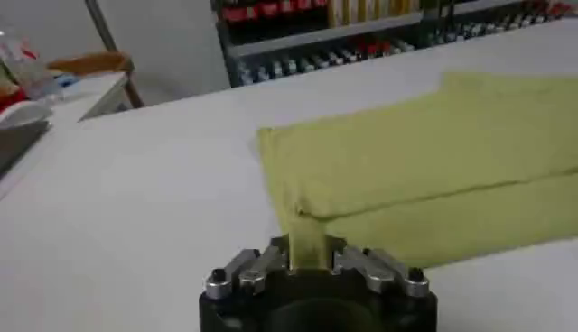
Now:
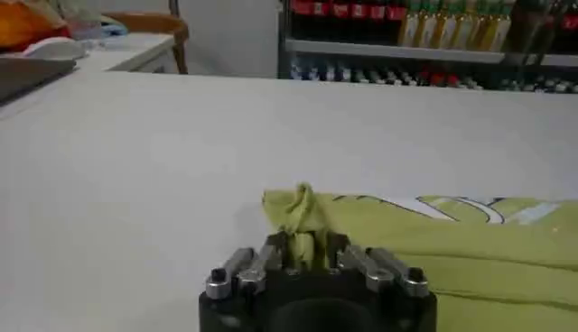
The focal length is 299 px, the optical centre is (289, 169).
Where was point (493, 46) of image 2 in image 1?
[412, 6]
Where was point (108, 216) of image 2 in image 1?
[142, 230]
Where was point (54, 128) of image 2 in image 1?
[60, 181]
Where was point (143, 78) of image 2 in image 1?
[115, 120]
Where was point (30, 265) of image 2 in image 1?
[102, 276]
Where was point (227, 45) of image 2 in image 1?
[172, 66]
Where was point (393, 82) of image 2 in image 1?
[335, 61]
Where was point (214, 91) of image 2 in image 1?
[183, 114]
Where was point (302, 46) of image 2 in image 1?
[245, 50]
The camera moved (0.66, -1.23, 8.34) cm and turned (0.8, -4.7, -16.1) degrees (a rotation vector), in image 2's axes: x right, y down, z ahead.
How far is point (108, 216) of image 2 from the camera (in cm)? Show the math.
In image 1: (142, 230)
Lens distortion: small
With the camera's turn undone = (142, 230) rotated by (-0.8, 4.7, 16.1) degrees = (160, 194)
Shift in x = 160 − 108 = 52 px
Pixels from centre = 160 − 289 = -129 px
Depth = (focal length × move right − pixels from centre × move ahead) ÷ shift = (299 × 0.66 − (-129) × 8.34) ÷ 52 = (197.34 − (-1075.86)) ÷ 52 = 1273.2 ÷ 52 = 24.5 cm
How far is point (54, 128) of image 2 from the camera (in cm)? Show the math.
In image 1: (60, 181)
Lens distortion: small
With the camera's turn undone = (60, 181) rotated by (-0.8, 4.7, 16.1) degrees = (101, 127)
Shift in x = 101 − 54 = 47 px
Pixels from centre = 101 − 289 = -188 px
Depth = (focal length × move right − pixels from centre × move ahead) ÷ shift = (299 × 0.66 − (-188) × 8.34) ÷ 47 = (197.34 − (-1567.92)) ÷ 47 = 1765.26 ÷ 47 = 37.6 cm
